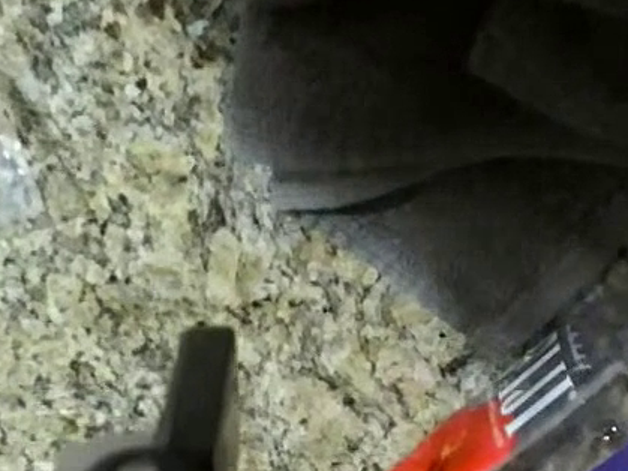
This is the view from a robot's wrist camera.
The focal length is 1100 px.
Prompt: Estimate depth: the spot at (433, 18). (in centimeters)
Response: The spot at (433, 18) sits about 33.5 cm away.

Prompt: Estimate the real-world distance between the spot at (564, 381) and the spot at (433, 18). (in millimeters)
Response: approx 126 mm

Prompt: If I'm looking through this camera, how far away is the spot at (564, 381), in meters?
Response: It's roughly 0.361 m from the lens.

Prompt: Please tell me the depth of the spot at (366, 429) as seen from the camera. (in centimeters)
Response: It's 43.5 cm away.

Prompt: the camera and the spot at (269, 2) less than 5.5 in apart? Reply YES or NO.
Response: NO

